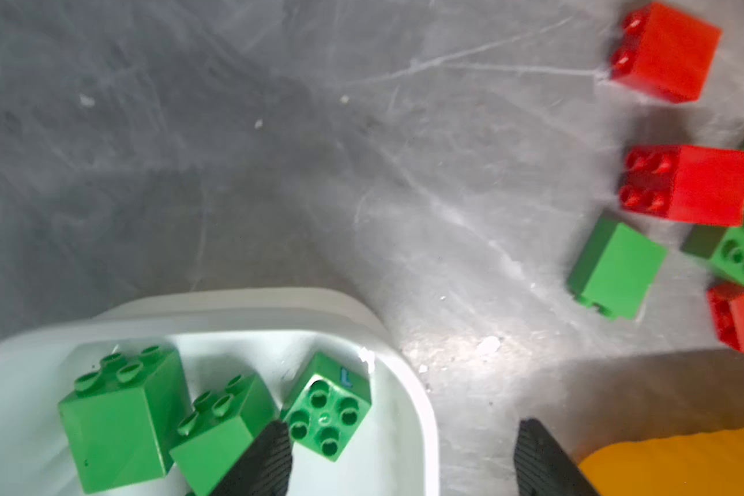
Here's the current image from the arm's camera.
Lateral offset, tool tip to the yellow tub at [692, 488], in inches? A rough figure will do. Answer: That's 5 inches right.
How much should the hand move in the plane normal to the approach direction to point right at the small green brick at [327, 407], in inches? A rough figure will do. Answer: The gripper should go 1 inch left and 2 inches down.
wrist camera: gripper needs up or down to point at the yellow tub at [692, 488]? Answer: Down, in the image.
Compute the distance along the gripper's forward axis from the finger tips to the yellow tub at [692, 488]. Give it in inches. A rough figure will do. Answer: About 2 inches, forward only.
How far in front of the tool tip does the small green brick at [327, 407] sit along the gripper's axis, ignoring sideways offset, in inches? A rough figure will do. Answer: 2 inches along the approach axis.
